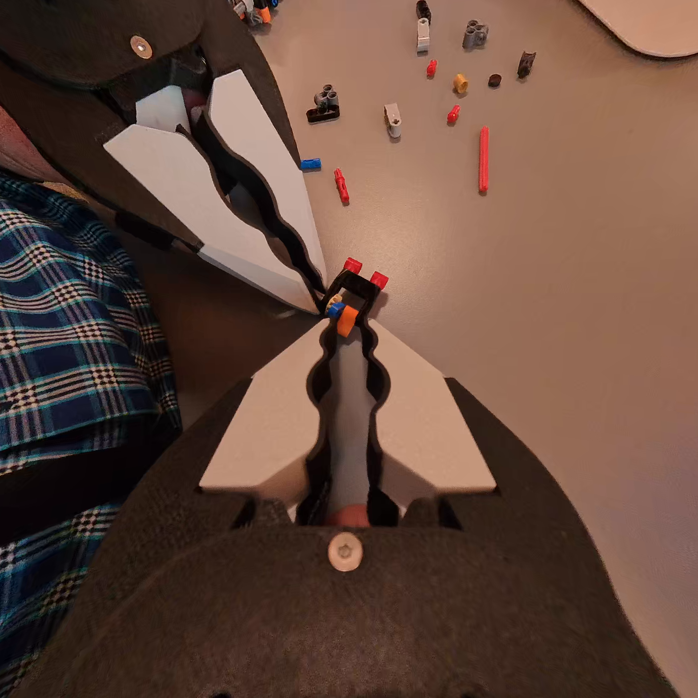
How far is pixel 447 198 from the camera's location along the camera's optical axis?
0.588 feet

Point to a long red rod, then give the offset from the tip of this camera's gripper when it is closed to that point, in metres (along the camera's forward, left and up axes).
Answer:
[483, 159], offset (0.026, -0.082, 0.101)

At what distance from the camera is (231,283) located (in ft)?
0.590

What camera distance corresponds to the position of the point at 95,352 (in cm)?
11.0

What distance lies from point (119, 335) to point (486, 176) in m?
0.210

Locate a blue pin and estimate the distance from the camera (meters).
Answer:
[310, 164], 0.192 meters

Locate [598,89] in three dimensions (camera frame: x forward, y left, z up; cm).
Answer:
(18.8, -16.0, 16.6)

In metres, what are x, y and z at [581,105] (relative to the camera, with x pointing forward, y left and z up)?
(0.186, -0.148, 0.154)

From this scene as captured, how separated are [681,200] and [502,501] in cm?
21.3

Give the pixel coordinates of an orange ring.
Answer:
(348, 319)

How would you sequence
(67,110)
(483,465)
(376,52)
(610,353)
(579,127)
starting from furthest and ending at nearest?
(376,52) → (579,127) → (610,353) → (67,110) → (483,465)

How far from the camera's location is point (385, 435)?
75mm

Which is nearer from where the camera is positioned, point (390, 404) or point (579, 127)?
point (390, 404)

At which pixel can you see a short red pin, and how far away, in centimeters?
[342,185], 18.4 centimeters

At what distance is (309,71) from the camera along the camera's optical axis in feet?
0.735

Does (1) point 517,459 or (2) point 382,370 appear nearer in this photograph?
(1) point 517,459

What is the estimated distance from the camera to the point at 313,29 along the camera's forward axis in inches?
9.34

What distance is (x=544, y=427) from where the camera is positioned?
13.8 centimetres

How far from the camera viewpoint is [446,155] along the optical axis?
0.188 m

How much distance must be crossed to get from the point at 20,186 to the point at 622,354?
12.61 inches

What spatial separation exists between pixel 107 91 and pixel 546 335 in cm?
20.4
